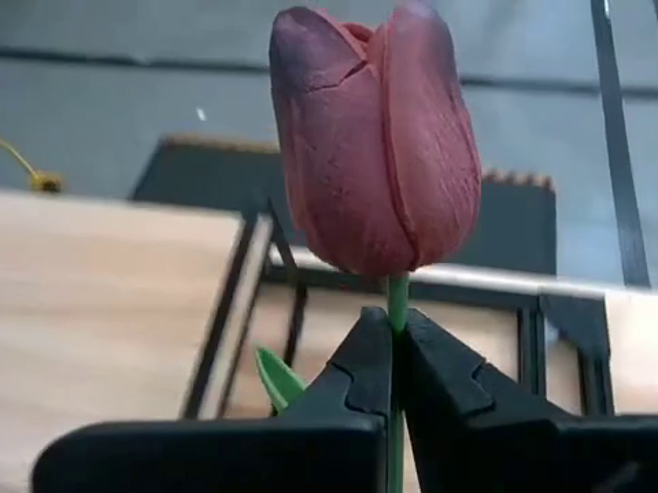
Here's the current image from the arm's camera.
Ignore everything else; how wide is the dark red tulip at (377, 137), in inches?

1.3

